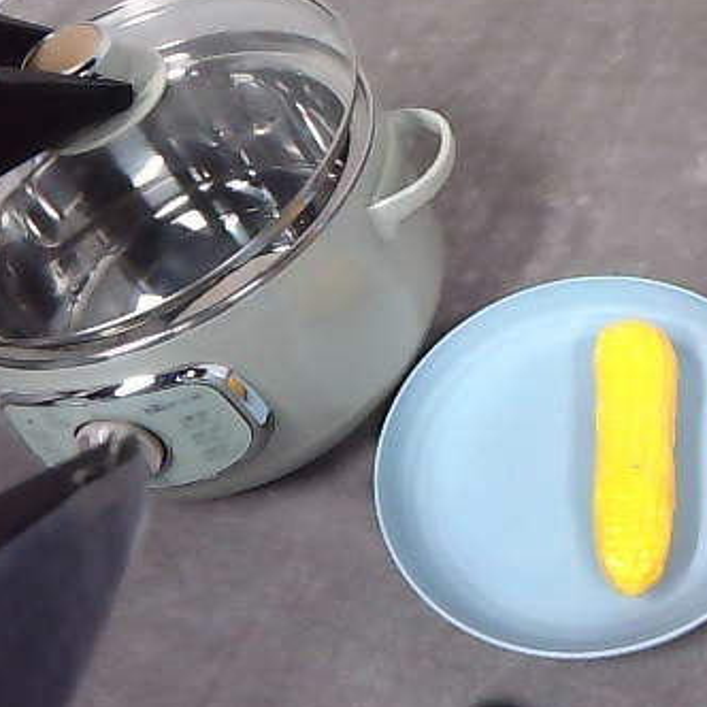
Operator: If the photo were cut vertically halfway between the cob and the lid, would the cob be on the left or right piece?
1) right 2) left
Robot: 1) right
Operator: If you kept only the pixel columns with index above width / 2, would the cob still be visible?
1) no 2) yes
Robot: 2) yes
Operator: If the plate at (490, 492) slid sideways at a constant speed, which way, left or right, would get it out of the photo sooner?
1) right 2) left
Robot: 1) right
